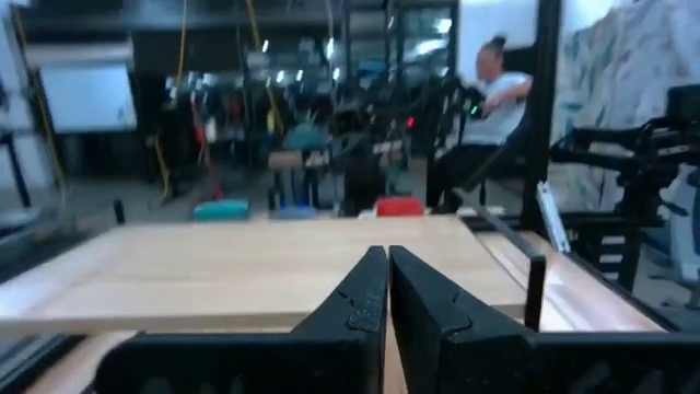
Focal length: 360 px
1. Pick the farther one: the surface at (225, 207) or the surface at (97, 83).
surface at (97, 83)
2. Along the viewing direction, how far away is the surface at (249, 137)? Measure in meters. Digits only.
4.23
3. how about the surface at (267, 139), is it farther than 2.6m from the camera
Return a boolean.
true
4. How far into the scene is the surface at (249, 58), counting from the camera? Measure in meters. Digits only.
4.07
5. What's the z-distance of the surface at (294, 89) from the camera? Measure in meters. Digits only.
4.11
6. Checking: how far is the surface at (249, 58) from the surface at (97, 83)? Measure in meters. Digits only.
1.78
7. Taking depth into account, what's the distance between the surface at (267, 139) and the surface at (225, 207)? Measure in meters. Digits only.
3.71
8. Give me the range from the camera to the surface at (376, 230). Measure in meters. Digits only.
0.39
